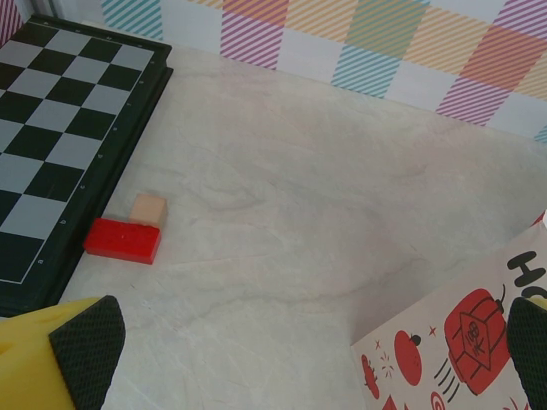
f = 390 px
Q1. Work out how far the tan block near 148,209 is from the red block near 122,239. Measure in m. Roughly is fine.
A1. approximately 0.04 metres

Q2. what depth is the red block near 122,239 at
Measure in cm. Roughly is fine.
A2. approximately 38 centimetres

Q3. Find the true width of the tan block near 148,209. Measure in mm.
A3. approximately 33 millimetres

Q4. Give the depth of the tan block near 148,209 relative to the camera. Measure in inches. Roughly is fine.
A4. approximately 16 inches

